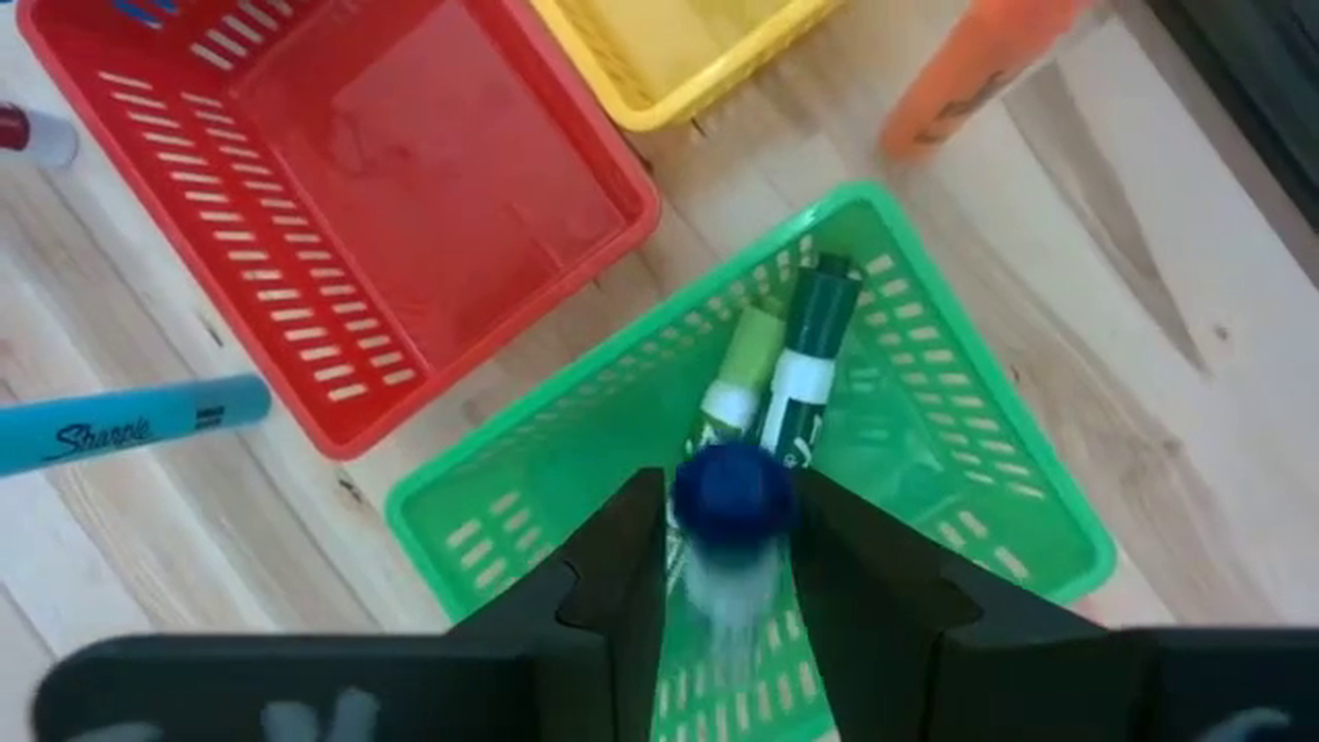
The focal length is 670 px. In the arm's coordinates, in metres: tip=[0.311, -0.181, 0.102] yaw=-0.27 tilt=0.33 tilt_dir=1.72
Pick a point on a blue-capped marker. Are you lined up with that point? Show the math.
Blue-capped marker: at (726, 514)
Where the gripper would land: (726, 487)
Error right in the picture ≈ 0.001 m
Error up in the picture ≈ 0.000 m
Picture right, in the arm's axes = (cos(yaw), sin(yaw)) = (cos(-0.27), sin(-0.27)) = (0.964, -0.267)
Picture up, in the arm's axes = (-sin(yaw), cos(yaw)) = (0.267, 0.964)
Move = error right * picture right + error up * picture up = 0.001 * (0.964, -0.267) + 0.000 * (0.267, 0.964) = (0.001, 0.000) m
Target = tip + move = (0.311, -0.181) + (0.001, 0.000) = (0.312, -0.181) m
Length of the move = sqrt(0.001^2 + 0.000^2) = 0.001 m
Lined up (within 0.02 m)? 0.001 < 0.02, so yes
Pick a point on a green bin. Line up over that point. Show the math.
Green bin: at (990, 524)
Where the gripper would land: (726, 487)
Error right in the picture ≈ 0.071 m
Error up in the picture ≈ -0.029 m
Picture right, in the arm's axes = (cos(yaw), sin(yaw)) = (cos(-0.27), sin(-0.27)) = (0.964, -0.267)
Picture up, in the arm's axes = (-sin(yaw), cos(yaw)) = (0.267, 0.964)
Move = error right * picture right + error up * picture up = 0.071 * (0.964, -0.267) + (-0.029) * (0.267, 0.964) = (0.061, -0.047) m
Target = tip + move = (0.311, -0.181) + (0.061, -0.047) = (0.372, -0.228) m
Length of the move = sqrt(0.061^2 + (-0.047)^2) = 0.077 m
Lined up before moving (within 0.02 m)? 0.077 >= 0.02, so no
